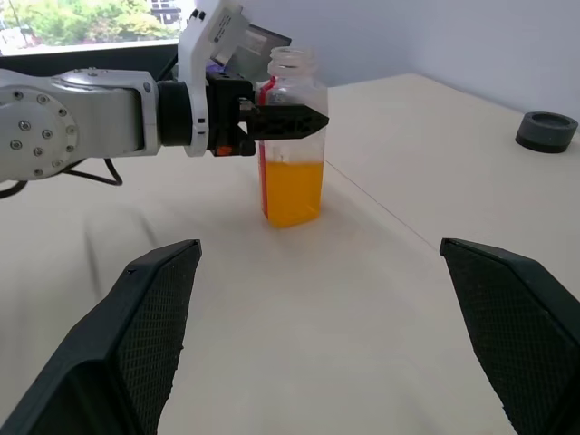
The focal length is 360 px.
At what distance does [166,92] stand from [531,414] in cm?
26.1

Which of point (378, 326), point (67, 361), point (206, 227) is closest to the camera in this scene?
point (67, 361)

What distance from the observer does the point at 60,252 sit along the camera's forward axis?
12.62 inches

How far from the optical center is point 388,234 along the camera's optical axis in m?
0.34

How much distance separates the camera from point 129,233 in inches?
13.40

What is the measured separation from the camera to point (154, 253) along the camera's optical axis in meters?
0.09

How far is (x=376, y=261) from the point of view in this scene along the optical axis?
1.014 feet

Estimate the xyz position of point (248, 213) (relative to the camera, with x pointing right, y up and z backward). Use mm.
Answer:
(-36, 5, -365)

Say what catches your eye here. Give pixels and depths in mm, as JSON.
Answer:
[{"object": "orange drink", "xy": [292, 192], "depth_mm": 330}, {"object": "bottle", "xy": [292, 154], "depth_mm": 304}]

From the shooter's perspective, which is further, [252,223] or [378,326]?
[252,223]

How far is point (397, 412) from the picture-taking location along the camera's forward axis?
0.20m

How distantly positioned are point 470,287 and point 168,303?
7.2 cm

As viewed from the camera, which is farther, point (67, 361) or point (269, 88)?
point (269, 88)

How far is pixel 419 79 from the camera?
741 mm

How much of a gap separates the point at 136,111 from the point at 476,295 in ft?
0.77

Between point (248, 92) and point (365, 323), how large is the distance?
0.628 ft

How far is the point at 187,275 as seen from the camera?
0.301 ft

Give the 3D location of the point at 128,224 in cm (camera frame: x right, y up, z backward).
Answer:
(-15.3, -0.6, -35.2)
